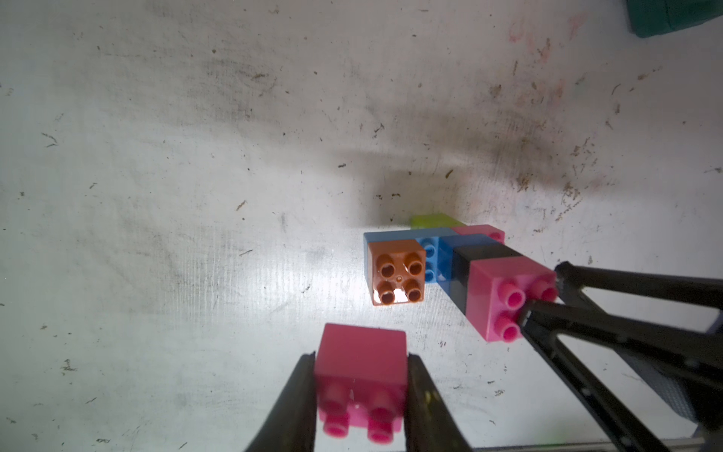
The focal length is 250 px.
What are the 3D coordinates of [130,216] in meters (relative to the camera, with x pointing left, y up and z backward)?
(0.175, 0.007, -0.191)

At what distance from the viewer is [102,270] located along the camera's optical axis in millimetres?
199

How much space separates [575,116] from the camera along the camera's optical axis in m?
0.22

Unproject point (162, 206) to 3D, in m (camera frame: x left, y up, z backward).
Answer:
(0.151, 0.014, -0.193)

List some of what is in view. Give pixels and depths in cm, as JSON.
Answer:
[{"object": "loose pink brick", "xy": [360, 348], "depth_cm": 9.5}, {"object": "bench", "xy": [195, 156], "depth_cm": 18.7}]

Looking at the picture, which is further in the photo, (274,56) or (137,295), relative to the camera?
(137,295)

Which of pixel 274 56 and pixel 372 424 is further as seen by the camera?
pixel 274 56

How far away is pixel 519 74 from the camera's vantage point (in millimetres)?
203

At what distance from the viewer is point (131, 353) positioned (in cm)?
21.8

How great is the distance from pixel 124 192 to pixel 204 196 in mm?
55

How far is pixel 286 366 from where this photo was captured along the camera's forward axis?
9.50 inches

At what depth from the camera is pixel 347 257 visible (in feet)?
0.73

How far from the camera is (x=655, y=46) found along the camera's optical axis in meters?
0.21

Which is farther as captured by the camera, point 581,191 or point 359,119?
point 581,191

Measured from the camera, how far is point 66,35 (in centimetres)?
16.1

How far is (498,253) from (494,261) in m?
0.01

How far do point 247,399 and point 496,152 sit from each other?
31.6 cm

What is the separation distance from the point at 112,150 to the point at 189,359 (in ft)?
0.56
